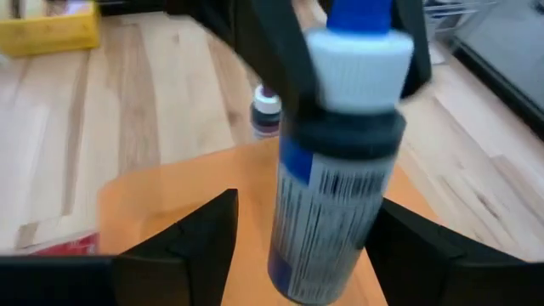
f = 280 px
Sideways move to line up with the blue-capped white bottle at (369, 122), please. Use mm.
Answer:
15 millimeters to the right.
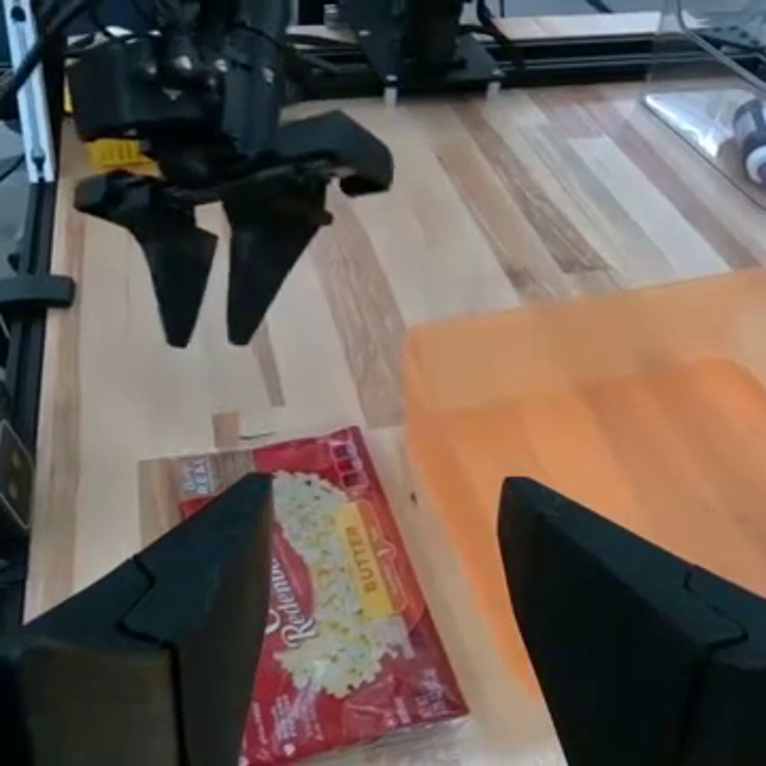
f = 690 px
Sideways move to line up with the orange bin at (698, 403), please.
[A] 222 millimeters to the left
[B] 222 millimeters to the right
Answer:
B
